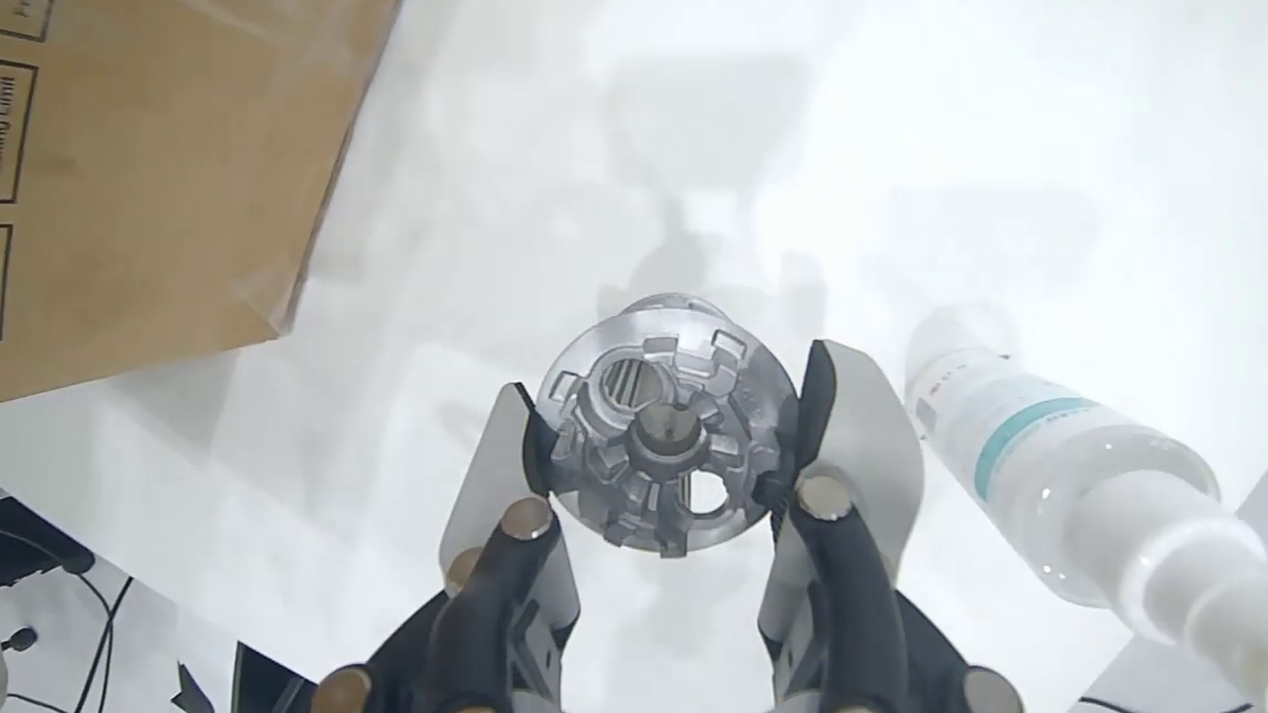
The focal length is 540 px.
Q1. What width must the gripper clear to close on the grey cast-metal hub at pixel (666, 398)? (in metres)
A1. 0.055

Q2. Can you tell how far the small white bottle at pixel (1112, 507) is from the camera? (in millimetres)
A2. 98

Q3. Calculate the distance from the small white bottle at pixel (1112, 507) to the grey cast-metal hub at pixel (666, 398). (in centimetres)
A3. 8.9

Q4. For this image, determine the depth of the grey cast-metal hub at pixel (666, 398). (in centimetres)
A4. 11.2

